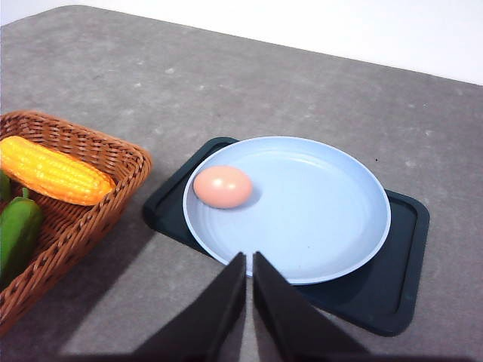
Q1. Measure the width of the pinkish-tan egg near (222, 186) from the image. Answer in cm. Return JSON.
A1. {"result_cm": 5.9}

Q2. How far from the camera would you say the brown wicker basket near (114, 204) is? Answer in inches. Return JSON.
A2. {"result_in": 11.2}

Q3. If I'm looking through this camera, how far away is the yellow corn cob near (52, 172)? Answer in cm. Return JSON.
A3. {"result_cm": 32.1}

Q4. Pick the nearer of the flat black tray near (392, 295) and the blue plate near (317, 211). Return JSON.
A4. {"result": "flat black tray"}

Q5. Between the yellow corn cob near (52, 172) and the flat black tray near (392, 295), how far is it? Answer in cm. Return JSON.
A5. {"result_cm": 32.5}

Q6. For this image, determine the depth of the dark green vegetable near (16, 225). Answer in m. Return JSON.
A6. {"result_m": 0.286}

